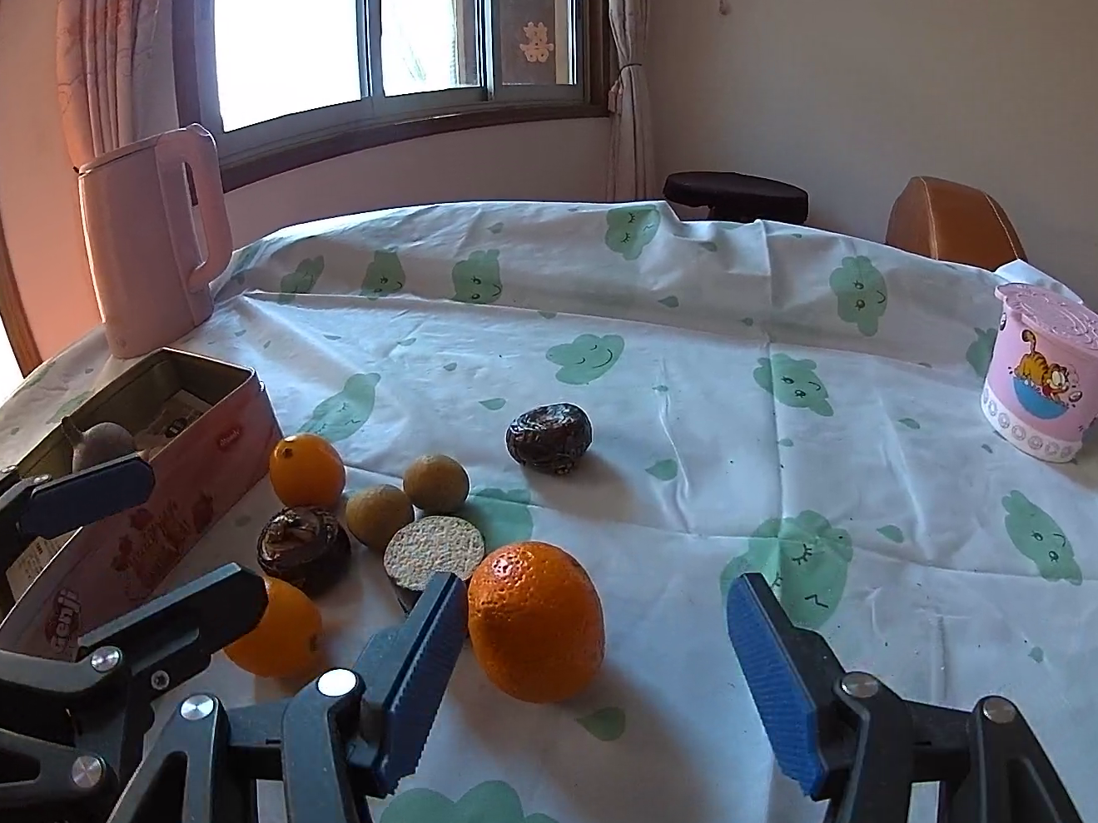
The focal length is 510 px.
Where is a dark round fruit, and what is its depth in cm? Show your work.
Location: (549, 436)
Endpoints: (508, 448), (592, 432)
Apparent span = √((592 − 508)² + (448 − 432)²) = 86 px
Physical span ≈ 3.7 cm
Distance = focal length × physical span / apparent span = 510 × 3.7 / 86 = 21.9 cm
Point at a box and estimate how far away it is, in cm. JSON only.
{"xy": [202, 421], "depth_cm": 18.2}
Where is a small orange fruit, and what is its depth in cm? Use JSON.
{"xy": [535, 609], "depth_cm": 12.5}
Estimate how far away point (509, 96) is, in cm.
157.7
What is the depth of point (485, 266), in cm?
36.9
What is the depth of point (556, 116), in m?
1.72
